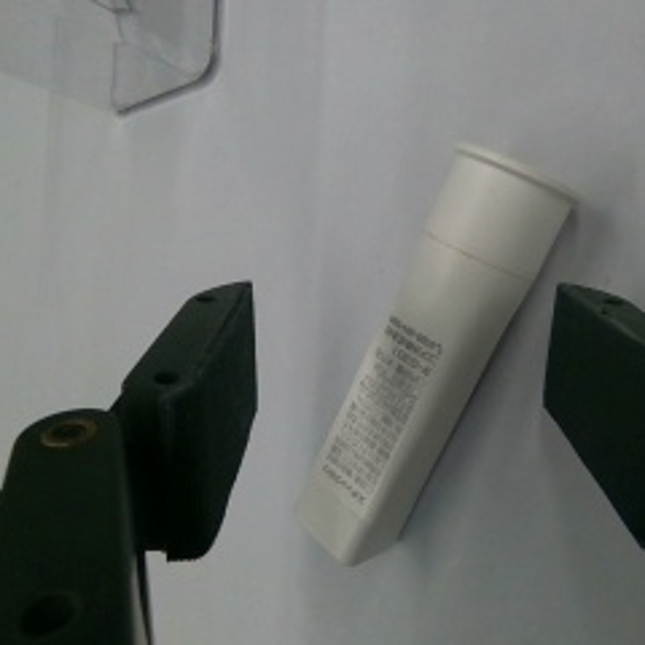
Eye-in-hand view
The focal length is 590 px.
Which is it in the photo: is the tube to the left or to the right of the box at (84, 55)?
Right.
At a 4 cm opening, is the tube too wide for the gripper fingers? Return a boolean.
False
Would you say the box at (84, 55) is farther from the viewer than the tube, or closer to the viewer?
Farther.
Compared with the box at (84, 55), is the tube down or up in the picture?
Down.
